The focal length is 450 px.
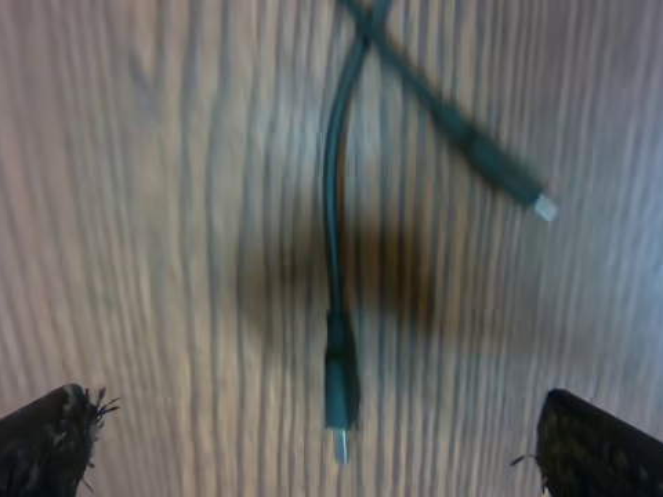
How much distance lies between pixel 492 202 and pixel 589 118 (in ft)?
0.107

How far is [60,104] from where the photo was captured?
15.2cm

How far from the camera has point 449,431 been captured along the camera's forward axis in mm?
153

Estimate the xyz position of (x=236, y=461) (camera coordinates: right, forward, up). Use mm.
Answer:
(-38, 177, -85)

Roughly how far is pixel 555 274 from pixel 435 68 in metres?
0.069

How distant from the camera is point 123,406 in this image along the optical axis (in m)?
0.182

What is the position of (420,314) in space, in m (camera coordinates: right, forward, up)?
(0.028, 0.144, -0.021)

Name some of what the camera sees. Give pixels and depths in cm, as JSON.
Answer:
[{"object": "dark plug", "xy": [337, 401], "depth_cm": 15.4}]

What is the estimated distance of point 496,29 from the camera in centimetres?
11.9

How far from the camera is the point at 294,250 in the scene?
147 mm

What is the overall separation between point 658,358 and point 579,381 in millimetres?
22

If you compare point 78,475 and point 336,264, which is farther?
point 336,264

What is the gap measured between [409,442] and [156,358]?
9.9 centimetres

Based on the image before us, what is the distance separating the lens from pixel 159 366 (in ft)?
0.566

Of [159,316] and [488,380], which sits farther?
[159,316]

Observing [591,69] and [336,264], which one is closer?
[591,69]

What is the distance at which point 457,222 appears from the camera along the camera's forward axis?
0.134m

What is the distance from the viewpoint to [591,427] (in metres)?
0.077
